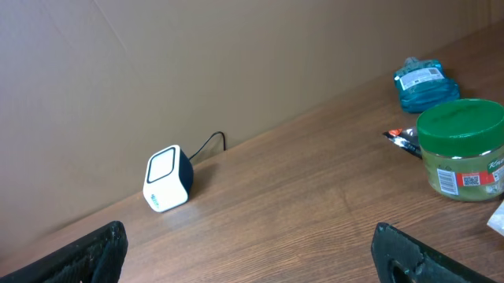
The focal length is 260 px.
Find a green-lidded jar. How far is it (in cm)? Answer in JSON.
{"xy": [461, 125], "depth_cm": 23.2}
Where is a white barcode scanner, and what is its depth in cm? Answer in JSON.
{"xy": [170, 173], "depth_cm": 52.3}
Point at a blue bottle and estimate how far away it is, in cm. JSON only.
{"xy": [426, 87], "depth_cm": 40.3}
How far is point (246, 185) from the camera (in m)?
0.476
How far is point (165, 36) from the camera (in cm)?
54.7
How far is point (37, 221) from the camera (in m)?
0.747
